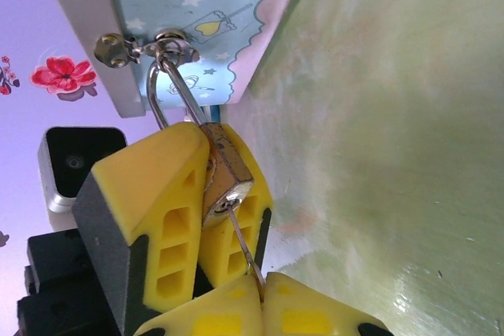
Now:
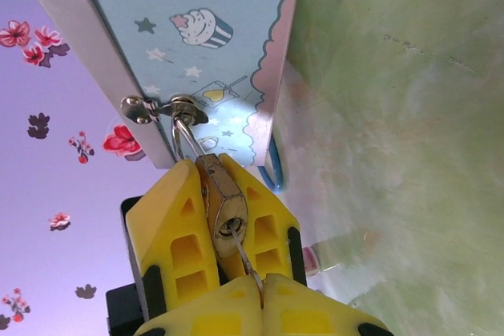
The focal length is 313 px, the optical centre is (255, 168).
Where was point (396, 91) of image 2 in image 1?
out of view
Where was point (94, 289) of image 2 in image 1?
[6, 236]
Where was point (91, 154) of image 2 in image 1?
[16, 85]
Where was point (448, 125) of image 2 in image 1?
[384, 24]
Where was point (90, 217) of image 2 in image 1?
[9, 157]
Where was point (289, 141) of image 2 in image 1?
hidden
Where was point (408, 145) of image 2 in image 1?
[338, 63]
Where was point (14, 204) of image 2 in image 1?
out of view
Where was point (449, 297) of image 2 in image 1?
[357, 253]
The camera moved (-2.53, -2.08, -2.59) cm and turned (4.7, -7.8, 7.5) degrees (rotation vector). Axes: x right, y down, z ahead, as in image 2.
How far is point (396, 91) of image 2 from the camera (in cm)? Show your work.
Same point in image 1: out of view, so can't triangulate
Depth ≈ 12.3 cm
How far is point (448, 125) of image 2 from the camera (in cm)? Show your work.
Same point in image 1: (384, 24)
Lens distortion: small
Without the rotation = (384, 24) rotated by (-4.7, 7.8, -7.5) degrees = (412, 27)
Disparity in y = 27 − 125 = -98 px
Pixels from centre = 27 − 168 = -141 px
Depth = (focal length × move down − pixels from centre × move ahead) / disparity = (313 × (-2.08) − (-141) × (-2.59)) / (-98) = (-651.04 − 365.19) / (-98) = -1016.23 / (-98) = 10.4 cm
